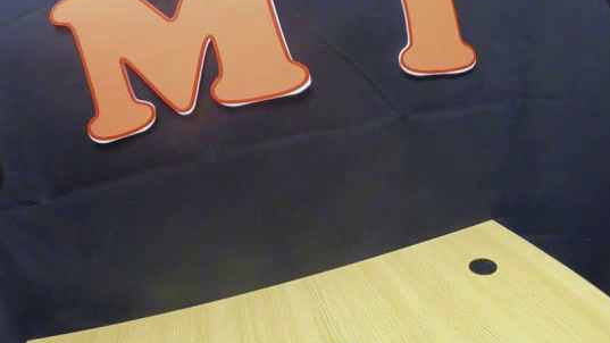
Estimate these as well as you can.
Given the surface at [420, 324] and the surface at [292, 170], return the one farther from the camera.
The surface at [292, 170].
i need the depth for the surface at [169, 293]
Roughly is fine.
27 inches.
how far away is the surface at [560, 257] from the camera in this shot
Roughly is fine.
31 inches.
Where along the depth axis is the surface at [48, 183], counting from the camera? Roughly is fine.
22 inches.
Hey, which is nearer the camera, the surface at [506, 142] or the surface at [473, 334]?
The surface at [473, 334].
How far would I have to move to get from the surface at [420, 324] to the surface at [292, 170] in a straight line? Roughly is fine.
14 inches.
